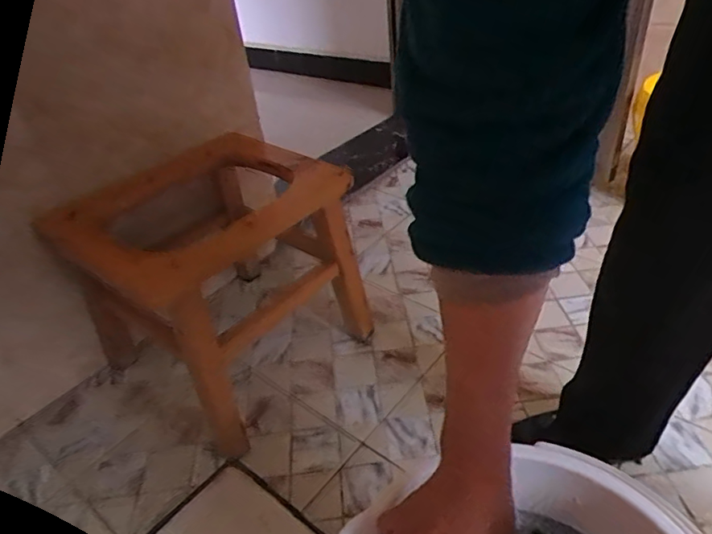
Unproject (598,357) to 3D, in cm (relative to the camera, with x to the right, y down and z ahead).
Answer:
(28.6, 10.7, 61.3)

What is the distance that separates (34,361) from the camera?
82.9 centimetres

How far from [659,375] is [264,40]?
94.5 cm

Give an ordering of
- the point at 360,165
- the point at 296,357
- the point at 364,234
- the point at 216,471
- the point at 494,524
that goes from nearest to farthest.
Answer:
the point at 494,524, the point at 216,471, the point at 296,357, the point at 364,234, the point at 360,165

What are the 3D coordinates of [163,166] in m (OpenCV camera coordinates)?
(-0.292, -0.152, 0.788)

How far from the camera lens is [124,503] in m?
0.704

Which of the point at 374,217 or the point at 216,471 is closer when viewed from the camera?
the point at 216,471

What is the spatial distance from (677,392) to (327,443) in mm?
456

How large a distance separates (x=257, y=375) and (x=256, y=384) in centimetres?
1.7

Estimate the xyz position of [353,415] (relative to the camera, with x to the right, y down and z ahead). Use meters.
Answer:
(-0.004, 0.227, 0.794)

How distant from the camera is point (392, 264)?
3.571 feet

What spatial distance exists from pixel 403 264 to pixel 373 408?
357 millimetres

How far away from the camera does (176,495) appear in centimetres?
71.2

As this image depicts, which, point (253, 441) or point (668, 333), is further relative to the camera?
point (253, 441)

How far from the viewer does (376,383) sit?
2.773ft

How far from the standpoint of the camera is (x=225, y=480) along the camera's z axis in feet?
2.367

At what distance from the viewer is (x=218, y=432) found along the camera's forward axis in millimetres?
797

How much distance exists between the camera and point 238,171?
899mm

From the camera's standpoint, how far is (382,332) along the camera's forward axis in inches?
37.05

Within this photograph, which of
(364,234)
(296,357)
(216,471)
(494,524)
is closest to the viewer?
(494,524)

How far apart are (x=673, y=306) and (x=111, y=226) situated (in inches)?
28.55

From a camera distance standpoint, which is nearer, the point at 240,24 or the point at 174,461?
the point at 174,461
